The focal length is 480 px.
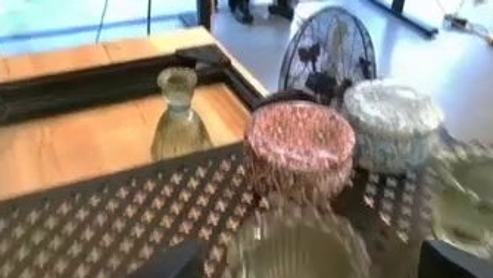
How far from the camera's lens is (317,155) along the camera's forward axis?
247mm

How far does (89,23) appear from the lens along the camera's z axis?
287.5 centimetres

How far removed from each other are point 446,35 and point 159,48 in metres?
2.69

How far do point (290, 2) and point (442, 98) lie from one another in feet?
4.07

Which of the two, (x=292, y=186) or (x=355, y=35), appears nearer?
(x=292, y=186)

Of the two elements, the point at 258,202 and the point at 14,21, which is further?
the point at 14,21

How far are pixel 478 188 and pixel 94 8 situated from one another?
125.25 inches

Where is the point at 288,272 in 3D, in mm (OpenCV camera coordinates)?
(12, 38, 131)

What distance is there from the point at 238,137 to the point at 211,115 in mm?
56

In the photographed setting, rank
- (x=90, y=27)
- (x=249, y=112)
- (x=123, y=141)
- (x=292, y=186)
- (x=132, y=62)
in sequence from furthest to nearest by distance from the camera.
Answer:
1. (x=90, y=27)
2. (x=132, y=62)
3. (x=249, y=112)
4. (x=123, y=141)
5. (x=292, y=186)

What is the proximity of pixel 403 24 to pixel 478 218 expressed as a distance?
3196 millimetres

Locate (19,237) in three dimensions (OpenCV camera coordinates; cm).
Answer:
(-11.4, 5.0, 24.5)

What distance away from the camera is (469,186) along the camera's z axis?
15.2 centimetres

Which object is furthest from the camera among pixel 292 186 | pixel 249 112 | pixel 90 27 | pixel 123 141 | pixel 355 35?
pixel 90 27

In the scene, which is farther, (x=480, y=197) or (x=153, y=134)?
(x=153, y=134)

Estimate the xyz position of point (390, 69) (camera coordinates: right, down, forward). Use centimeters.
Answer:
(78.2, -37.1, 256.8)

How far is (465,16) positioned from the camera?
3.20 meters

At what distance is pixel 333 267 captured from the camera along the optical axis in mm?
132

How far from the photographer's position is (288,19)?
3032 millimetres

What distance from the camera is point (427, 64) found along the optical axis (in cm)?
263.4

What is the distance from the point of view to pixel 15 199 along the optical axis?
0.875 feet

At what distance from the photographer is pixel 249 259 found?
0.438 feet

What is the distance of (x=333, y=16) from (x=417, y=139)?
1.50 meters
